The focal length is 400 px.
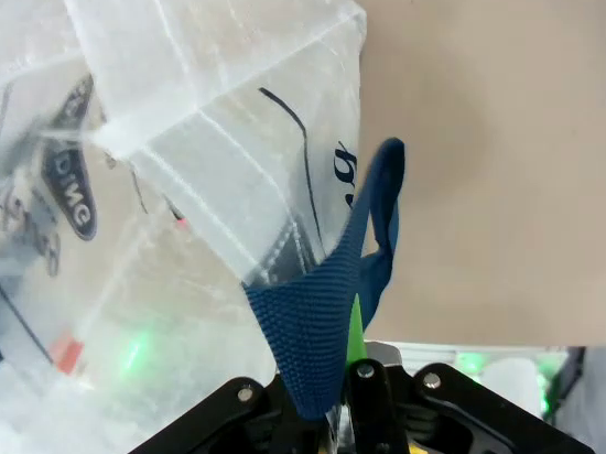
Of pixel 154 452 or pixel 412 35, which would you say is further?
pixel 412 35

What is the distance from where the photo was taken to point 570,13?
0.886 feet

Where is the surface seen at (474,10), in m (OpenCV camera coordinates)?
(0.149, -0.186, 0.290)

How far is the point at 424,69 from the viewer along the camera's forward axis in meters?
0.33

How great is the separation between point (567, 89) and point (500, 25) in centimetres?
9.3

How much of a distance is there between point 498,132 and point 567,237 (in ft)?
0.53

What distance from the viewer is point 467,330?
47.6 cm

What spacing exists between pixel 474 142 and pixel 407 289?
0.19 meters

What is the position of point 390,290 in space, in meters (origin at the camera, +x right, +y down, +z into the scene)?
(0.102, 0.074, 0.457)

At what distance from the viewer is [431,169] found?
37.4 centimetres

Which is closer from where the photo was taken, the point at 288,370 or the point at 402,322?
the point at 288,370

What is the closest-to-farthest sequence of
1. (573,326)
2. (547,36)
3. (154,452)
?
(154,452), (547,36), (573,326)

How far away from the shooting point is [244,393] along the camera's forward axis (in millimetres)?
96

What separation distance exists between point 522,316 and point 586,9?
1.211 feet

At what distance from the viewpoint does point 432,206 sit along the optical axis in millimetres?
394

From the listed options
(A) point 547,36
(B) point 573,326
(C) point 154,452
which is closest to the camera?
(C) point 154,452

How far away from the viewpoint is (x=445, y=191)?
38.4 cm

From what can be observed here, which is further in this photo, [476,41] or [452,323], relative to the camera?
[452,323]

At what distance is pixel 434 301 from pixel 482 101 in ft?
0.79

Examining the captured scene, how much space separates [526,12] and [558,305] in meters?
0.36

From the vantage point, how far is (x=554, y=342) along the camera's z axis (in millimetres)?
475

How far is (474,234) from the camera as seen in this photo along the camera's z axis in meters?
0.40

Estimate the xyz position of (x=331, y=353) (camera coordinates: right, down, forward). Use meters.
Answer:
(0.007, 0.030, 0.092)
